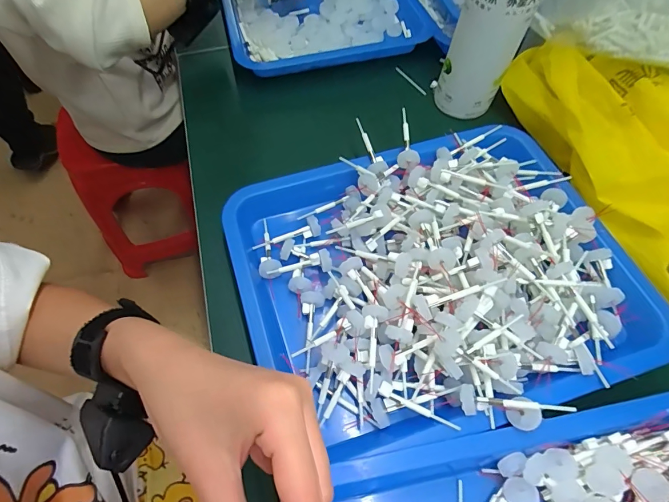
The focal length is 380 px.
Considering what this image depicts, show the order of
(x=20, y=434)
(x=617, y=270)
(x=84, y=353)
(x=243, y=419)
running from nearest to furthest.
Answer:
(x=243, y=419), (x=84, y=353), (x=20, y=434), (x=617, y=270)

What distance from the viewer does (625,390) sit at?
0.297m

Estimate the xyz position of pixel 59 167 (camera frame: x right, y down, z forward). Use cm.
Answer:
(-98.8, -29.9, 130.5)

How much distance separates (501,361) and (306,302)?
15.6 cm

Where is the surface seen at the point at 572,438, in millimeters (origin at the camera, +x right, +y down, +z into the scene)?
(164, 131, 280)

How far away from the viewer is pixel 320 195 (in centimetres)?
40.1

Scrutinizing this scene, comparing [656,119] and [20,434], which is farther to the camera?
[656,119]

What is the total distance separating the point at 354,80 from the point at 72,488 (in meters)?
0.523

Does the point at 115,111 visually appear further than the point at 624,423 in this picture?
Yes

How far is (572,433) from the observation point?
0.280 m

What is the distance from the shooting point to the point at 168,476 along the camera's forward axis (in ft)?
1.352

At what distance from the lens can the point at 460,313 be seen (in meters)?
0.293

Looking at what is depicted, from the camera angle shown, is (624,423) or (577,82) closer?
(624,423)

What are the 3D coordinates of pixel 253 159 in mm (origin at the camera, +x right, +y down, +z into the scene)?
(-116, -129, 534)

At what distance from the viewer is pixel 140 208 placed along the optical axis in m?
1.265

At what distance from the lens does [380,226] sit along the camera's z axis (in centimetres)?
35.3

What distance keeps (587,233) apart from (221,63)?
19.76 inches

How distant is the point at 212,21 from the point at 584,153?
47.0 centimetres

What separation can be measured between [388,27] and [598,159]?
34.0cm

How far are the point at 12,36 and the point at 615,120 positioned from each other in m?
0.789

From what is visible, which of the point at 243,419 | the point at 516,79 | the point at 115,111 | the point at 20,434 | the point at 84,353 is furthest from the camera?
the point at 115,111

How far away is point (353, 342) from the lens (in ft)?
1.008

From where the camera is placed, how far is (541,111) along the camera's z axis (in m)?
0.419
